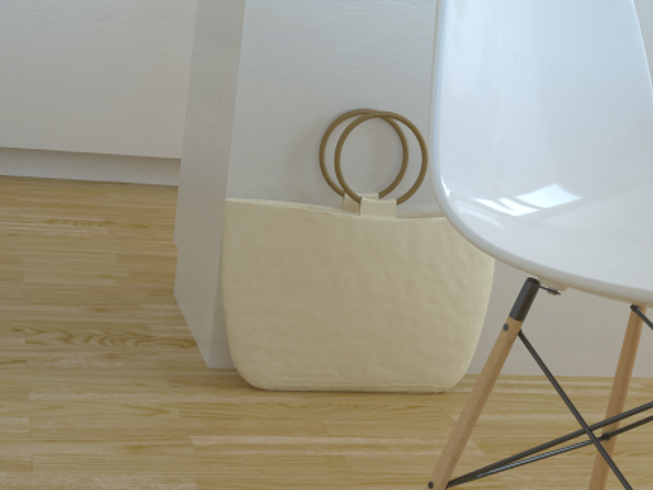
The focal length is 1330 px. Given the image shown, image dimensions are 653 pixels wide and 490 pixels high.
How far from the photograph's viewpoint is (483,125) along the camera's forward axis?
1412mm

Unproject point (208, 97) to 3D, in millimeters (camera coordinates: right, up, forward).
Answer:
(-233, 292, 2640)

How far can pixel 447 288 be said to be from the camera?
237 cm

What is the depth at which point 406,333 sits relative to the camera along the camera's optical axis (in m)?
2.36

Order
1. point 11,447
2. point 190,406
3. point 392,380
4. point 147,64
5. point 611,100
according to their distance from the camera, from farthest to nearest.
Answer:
1. point 147,64
2. point 392,380
3. point 190,406
4. point 11,447
5. point 611,100

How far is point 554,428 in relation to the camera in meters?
2.30

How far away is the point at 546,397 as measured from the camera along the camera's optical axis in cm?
247

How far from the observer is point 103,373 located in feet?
7.74

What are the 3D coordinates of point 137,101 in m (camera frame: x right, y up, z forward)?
(-0.58, 0.44, 4.10)

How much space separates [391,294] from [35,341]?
2.19 feet

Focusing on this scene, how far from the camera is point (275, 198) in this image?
240cm

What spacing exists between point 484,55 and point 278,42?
96 cm

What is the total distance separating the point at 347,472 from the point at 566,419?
1.67 ft

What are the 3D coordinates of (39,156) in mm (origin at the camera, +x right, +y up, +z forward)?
(-881, 277, 4161)

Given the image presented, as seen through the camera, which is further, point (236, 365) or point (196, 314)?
point (196, 314)

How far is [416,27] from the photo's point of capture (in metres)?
2.39

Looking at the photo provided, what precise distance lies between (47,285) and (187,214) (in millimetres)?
348

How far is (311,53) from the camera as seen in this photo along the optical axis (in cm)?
236

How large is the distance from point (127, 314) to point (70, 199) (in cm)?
120

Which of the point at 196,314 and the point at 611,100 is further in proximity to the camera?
the point at 196,314

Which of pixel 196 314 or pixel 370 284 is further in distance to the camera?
pixel 196 314

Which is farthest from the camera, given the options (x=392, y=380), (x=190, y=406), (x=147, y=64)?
(x=147, y=64)

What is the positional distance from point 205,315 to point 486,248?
1.28 m
